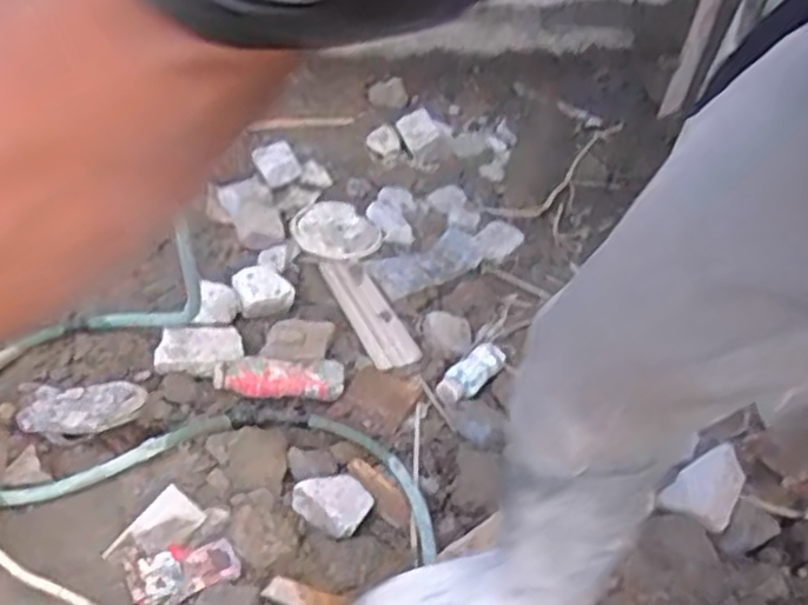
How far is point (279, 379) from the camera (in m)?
1.175
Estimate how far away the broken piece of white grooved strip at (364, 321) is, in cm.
137.2
